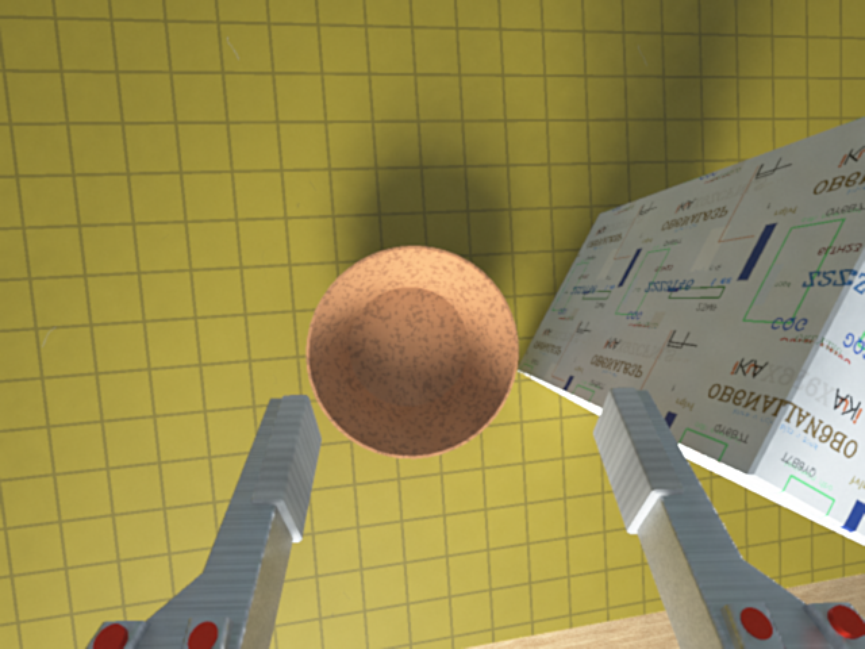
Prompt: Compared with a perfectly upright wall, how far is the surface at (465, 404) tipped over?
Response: about 30°

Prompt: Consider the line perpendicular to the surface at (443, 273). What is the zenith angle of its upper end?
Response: about 60°

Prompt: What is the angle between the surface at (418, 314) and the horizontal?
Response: about 0°

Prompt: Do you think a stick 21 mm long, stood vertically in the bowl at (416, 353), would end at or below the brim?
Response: yep

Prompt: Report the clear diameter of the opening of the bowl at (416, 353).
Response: about 99 mm

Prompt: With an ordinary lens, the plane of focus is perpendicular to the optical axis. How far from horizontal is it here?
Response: about 9°

